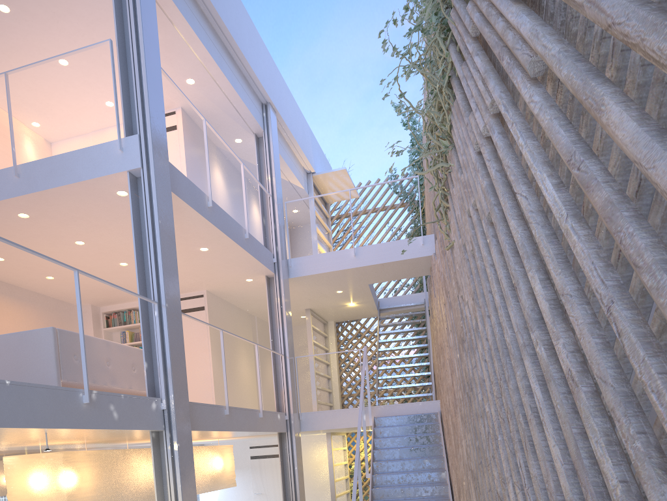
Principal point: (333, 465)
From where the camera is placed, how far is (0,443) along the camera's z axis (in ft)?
9.35

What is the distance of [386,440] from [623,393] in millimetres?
3530

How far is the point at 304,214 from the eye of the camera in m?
6.12

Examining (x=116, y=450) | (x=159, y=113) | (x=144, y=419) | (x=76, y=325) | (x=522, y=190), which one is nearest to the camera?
(x=522, y=190)

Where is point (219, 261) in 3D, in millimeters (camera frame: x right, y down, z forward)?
(-880, -1571, 4124)

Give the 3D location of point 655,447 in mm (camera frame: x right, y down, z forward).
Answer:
(330, -19, 549)

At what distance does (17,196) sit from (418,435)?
115 inches

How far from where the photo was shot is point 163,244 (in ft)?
8.97

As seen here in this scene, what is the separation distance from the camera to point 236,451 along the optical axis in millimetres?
6779

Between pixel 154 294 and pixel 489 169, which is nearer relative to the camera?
pixel 489 169

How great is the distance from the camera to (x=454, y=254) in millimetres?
2323

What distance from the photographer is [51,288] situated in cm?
445

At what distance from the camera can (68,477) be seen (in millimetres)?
3183

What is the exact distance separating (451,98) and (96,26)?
2.59 meters

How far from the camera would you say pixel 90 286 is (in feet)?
14.7

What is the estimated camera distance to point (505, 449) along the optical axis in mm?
1411

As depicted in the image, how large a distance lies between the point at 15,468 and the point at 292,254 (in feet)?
14.2

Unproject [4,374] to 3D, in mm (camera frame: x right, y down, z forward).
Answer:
(-1596, -447, 2603)

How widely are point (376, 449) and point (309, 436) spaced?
8.44 feet

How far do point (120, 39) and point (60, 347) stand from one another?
5.36 feet

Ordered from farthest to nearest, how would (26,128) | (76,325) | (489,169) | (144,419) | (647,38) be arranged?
1. (76,325)
2. (26,128)
3. (144,419)
4. (489,169)
5. (647,38)

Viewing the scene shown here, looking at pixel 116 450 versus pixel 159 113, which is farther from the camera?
pixel 116 450

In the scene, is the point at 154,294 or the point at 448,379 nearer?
the point at 154,294
